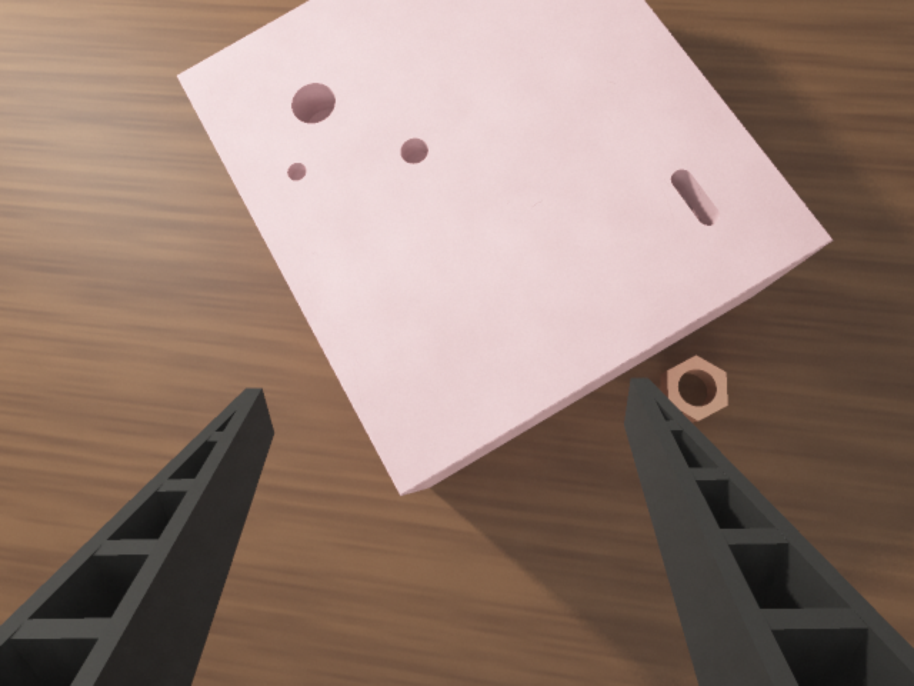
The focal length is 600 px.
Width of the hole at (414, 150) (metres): 0.01
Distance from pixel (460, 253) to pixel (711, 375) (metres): 0.13
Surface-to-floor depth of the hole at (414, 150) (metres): 0.01
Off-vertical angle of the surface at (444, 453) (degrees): 90
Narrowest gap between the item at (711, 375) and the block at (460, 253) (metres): 0.01
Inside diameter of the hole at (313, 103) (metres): 0.02
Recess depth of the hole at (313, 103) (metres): 0.02
